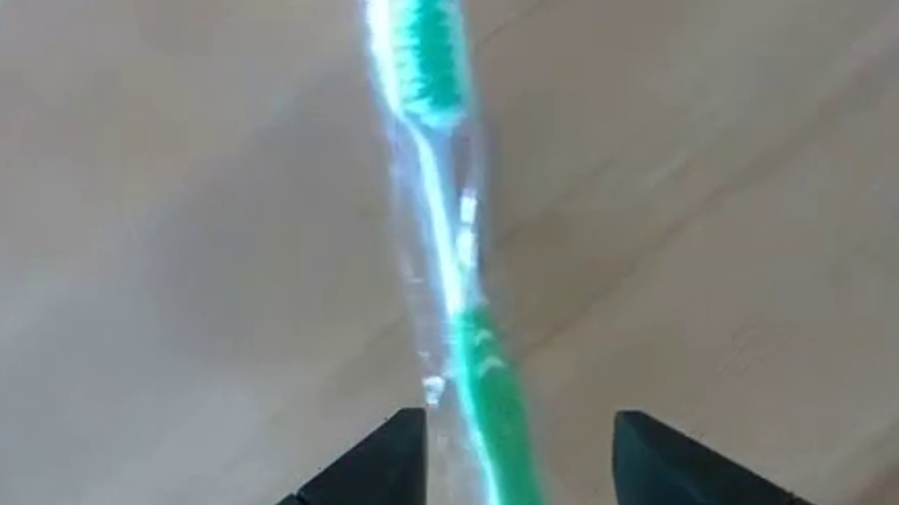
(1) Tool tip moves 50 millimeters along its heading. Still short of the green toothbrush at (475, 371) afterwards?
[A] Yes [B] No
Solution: B
